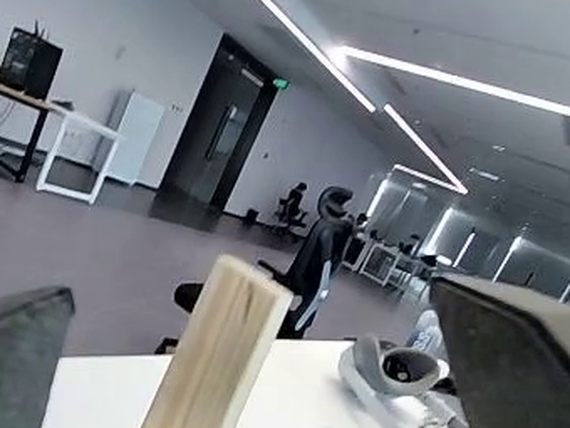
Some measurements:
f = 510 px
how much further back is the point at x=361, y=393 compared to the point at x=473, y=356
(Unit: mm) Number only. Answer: 704
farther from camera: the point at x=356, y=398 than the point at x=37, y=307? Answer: yes
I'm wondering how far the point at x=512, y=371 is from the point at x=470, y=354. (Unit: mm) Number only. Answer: 12
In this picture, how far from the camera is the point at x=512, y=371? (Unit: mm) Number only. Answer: 73
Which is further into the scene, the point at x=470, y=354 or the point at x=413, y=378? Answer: point at x=413, y=378
